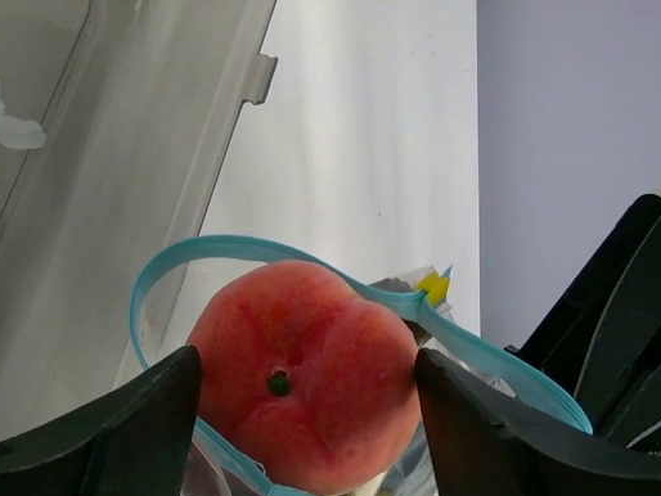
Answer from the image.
the orange-red peach aperture needed (cm): 7
the orange-red peach depth from viewpoint (cm): 14
